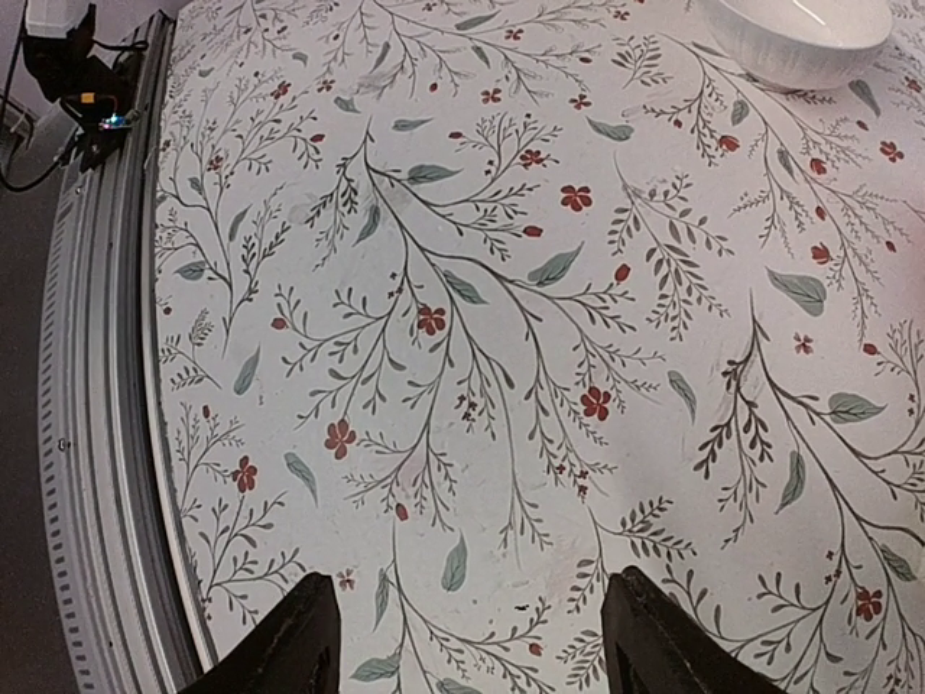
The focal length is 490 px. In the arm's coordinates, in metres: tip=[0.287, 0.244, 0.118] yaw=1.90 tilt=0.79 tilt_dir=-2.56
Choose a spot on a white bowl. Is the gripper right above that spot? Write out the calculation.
White bowl: at (798, 44)
Going straight down, the gripper lands at: (535, 546)
Error right in the picture ≈ 0.151 m
Error up in the picture ≈ 0.201 m
Picture right, in the arm's axes = (cos(yaw), sin(yaw)) = (cos(1.90), sin(1.90)) = (-0.323, 0.946)
Picture up, in the arm's axes = (-sin(yaw), cos(yaw)) = (-0.946, -0.323)
Move = error right × picture right + error up × picture up = 0.151 × (-0.323, 0.946) + 0.201 × (-0.946, -0.323) = (-0.239, 0.078) m
Goal = tip + move = (0.287, 0.244) + (-0.239, 0.078) = (0.048, 0.322) m
Length of the move = √((-0.239)² + 0.078²) = 0.251 m
Lined up (within 0.02 m)? 0.251 ≥ 0.02, so no
